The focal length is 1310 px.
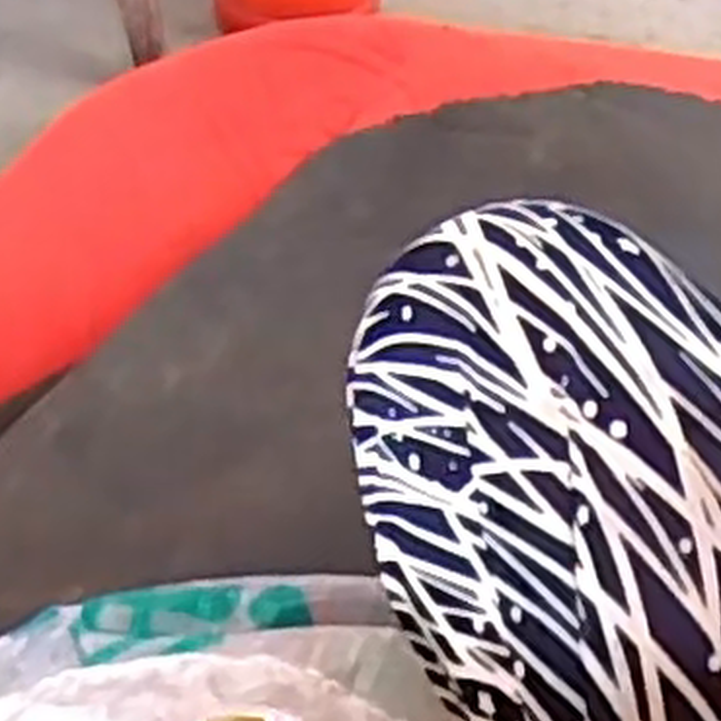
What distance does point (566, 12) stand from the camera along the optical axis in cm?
134.9

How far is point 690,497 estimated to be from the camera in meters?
0.36

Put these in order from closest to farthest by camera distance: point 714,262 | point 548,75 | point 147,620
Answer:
point 147,620, point 714,262, point 548,75

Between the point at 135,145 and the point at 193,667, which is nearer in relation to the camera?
the point at 193,667

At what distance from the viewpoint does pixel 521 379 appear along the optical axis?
0.38m

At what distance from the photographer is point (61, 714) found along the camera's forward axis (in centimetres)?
41.5

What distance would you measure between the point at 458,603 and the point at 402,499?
1.42 inches

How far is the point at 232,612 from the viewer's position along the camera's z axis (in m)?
0.51

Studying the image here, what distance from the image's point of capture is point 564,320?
14.96 inches

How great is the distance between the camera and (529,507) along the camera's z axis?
1.221 feet

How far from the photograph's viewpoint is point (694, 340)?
37.9cm

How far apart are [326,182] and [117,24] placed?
20.93 inches

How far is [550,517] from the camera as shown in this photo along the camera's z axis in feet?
1.21

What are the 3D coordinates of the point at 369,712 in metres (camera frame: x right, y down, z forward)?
(0.003, 0.111, 0.427)

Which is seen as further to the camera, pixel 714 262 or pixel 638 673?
pixel 714 262

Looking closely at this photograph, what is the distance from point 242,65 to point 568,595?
0.59 metres

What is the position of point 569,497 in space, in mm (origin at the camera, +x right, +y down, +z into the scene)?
(59, 38, 366)

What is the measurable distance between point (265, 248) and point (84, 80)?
1.947 ft

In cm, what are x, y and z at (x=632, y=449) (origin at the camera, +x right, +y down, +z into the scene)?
(7.6, 2.5, 36.4)

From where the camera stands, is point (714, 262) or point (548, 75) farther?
point (548, 75)

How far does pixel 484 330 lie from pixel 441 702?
0.425 feet

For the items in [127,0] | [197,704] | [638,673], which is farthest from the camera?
[127,0]

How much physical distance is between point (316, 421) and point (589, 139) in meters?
0.26
